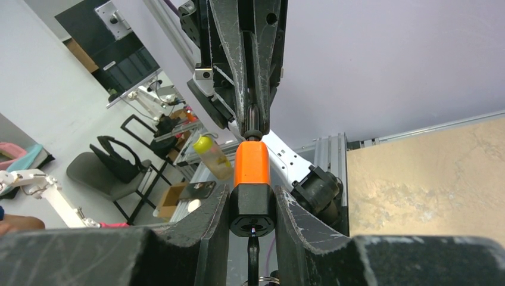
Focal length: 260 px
How far are the pincers' tips from the stubby orange-and-black plastic-cased padlock at [251, 196]? A rough figure will do.
1 inch

